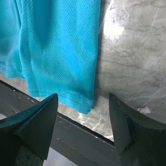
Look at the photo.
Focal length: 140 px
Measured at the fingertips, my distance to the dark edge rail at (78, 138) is 10.7 cm.
